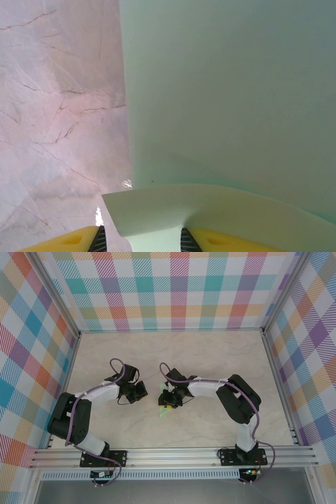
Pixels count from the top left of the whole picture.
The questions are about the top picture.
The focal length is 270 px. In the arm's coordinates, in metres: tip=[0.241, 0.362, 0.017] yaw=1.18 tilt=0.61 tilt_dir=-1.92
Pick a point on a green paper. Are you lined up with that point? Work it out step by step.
Green paper: at (241, 74)
Going straight down, the gripper lands at: (150, 233)
Offset right in the image ≈ 0.021 m
Offset up in the image ≈ 0.059 m
Image right, in the arm's axes = (cos(yaw), sin(yaw)) = (cos(1.18), sin(1.18)) = (0.381, 0.925)
Image up, in the arm's axes = (-sin(yaw), cos(yaw)) = (-0.925, 0.381)
Move = offset right × image right + offset up × image up = 0.021 × (0.381, 0.925) + 0.059 × (-0.925, 0.381) = (-0.047, 0.042) m
Target = tip + move = (0.241, 0.362) + (-0.047, 0.042) = (0.194, 0.404) m
Length of the move = √((-0.047)² + 0.042²) = 0.063 m
Lined up (within 0.02 m)? 0.063 ≥ 0.02, so no
